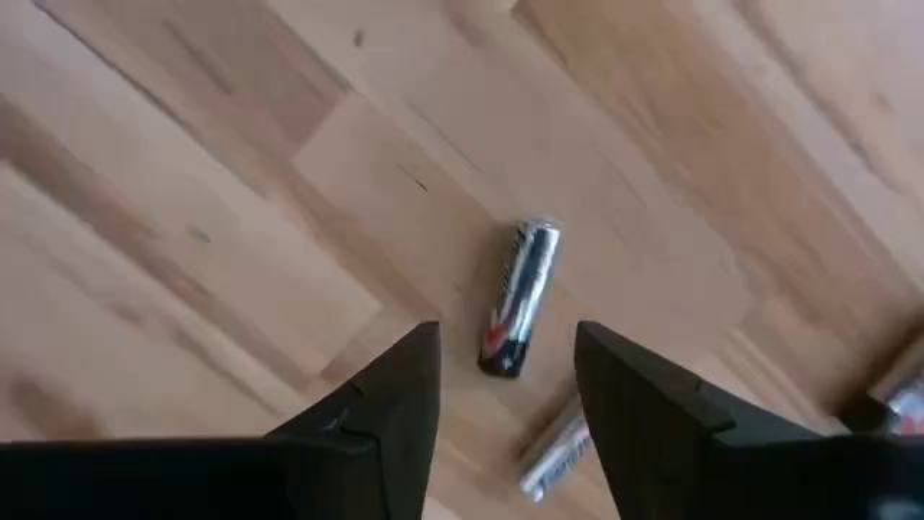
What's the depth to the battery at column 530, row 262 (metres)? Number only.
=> 0.138
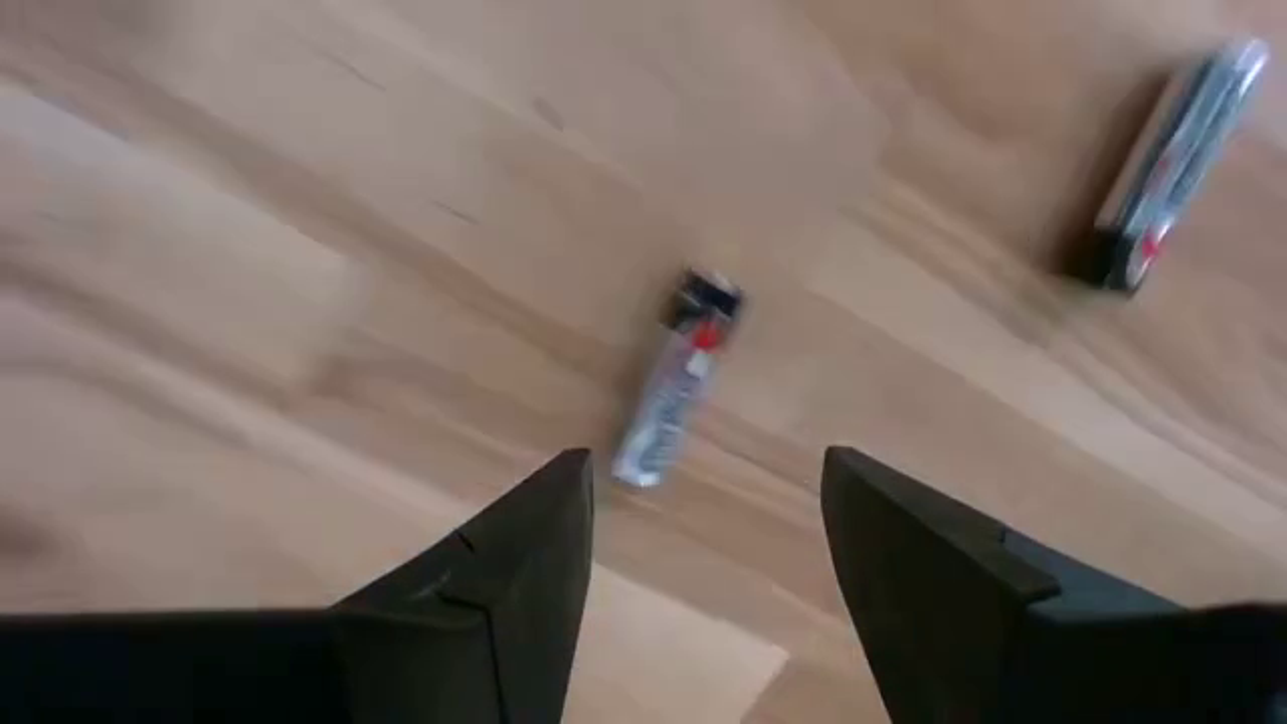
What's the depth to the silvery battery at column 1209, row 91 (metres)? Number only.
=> 0.135
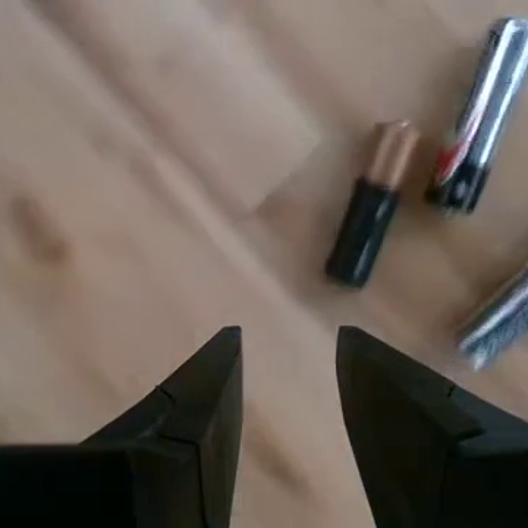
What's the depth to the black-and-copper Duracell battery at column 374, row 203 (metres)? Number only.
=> 0.137
